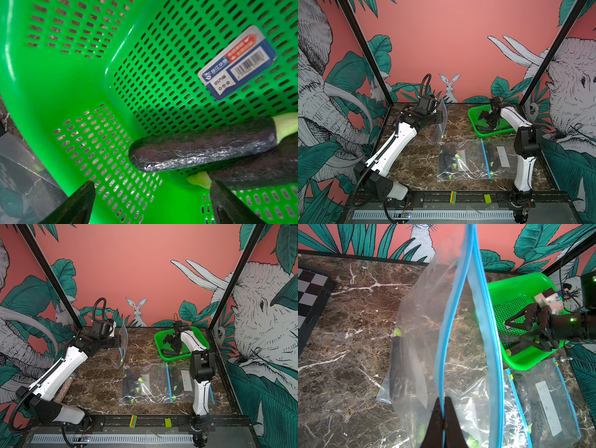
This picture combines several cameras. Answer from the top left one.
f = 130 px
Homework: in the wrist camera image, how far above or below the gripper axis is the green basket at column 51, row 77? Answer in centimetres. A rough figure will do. up by 6
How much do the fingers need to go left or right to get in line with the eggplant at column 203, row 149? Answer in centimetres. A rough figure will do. right by 5
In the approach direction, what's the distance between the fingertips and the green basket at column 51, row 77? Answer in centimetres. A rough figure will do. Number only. 6
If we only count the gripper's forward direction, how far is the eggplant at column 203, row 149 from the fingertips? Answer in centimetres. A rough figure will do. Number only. 3
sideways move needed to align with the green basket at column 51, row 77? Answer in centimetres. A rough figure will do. left by 10
